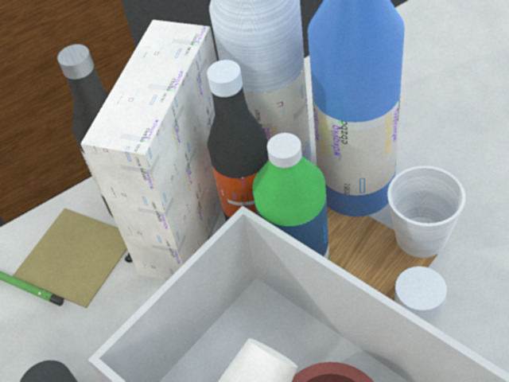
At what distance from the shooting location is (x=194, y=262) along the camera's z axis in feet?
2.19

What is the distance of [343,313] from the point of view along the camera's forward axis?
693 mm

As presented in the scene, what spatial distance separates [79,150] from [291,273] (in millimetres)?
1477

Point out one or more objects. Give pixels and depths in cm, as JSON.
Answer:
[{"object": "cup", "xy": [425, 205], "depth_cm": 79.8}, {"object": "tile", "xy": [73, 257], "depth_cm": 83.2}]

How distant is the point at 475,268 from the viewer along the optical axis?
0.77 m

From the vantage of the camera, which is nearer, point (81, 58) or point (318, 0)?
point (81, 58)

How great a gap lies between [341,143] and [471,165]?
20.5cm

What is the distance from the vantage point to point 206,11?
8.501 ft

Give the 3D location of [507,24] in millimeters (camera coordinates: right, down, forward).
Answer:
(344, -227, 995)

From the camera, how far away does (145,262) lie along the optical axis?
780 millimetres

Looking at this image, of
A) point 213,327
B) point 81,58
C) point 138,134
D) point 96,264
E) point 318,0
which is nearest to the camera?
point 138,134

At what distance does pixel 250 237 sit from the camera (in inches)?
28.48

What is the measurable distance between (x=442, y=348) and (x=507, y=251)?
0.710 ft

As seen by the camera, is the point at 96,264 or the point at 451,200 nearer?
the point at 451,200

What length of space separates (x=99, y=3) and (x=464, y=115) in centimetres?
117.2

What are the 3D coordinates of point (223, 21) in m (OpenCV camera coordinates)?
(-0.030, -0.160, 0.691)

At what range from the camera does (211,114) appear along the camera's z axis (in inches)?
30.06

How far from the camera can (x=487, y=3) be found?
3.364ft
